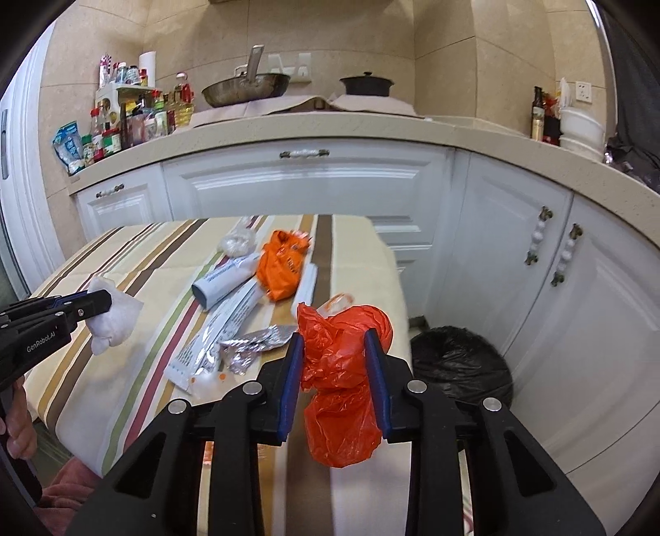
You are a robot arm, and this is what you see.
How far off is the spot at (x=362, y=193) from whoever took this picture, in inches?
around 25.1 in
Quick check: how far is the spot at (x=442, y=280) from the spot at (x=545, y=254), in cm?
around 44.0 cm
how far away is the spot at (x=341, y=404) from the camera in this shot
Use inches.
around 4.5 in
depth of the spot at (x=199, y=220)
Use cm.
around 51.1 cm
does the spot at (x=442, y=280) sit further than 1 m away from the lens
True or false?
false
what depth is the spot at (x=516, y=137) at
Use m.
around 0.333 m
